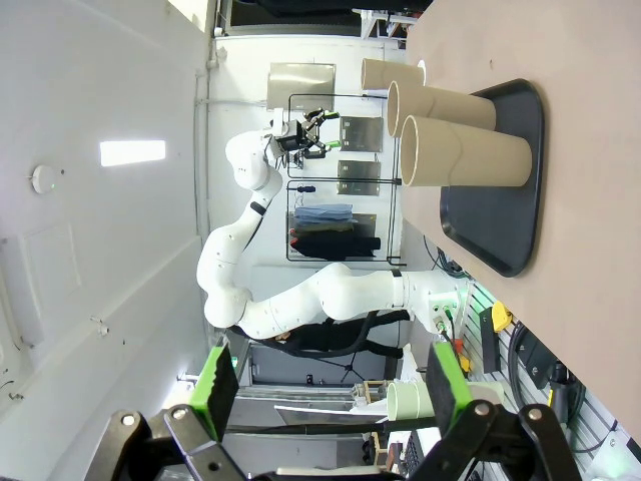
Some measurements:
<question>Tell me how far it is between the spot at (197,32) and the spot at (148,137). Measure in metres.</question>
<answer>1.990 metres</answer>
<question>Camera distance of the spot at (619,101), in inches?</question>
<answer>9.2 inches</answer>
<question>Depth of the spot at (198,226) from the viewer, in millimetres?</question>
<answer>4611 millimetres</answer>
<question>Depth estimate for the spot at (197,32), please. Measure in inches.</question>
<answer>154.5 inches</answer>
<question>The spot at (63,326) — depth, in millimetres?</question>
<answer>1802 millimetres</answer>
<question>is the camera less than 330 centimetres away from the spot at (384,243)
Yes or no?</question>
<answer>no</answer>
